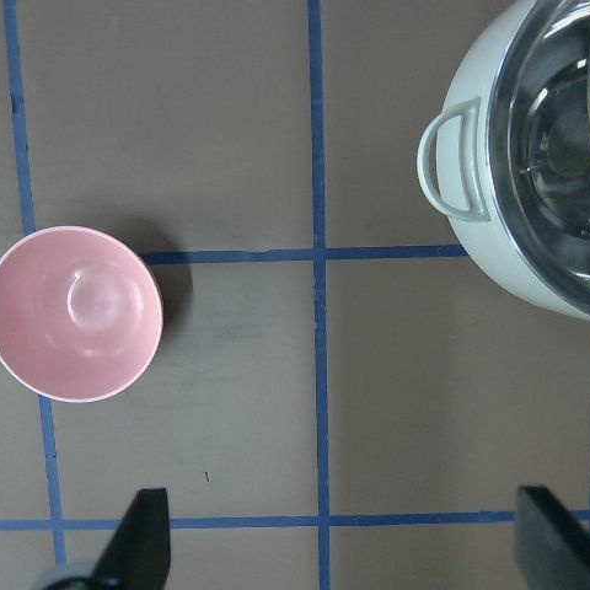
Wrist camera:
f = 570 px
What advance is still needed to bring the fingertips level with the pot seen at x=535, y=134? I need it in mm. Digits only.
264

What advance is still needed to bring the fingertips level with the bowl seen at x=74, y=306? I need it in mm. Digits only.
317

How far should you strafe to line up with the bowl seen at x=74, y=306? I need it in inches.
left: 7.7

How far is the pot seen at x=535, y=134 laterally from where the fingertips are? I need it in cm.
right: 16.1

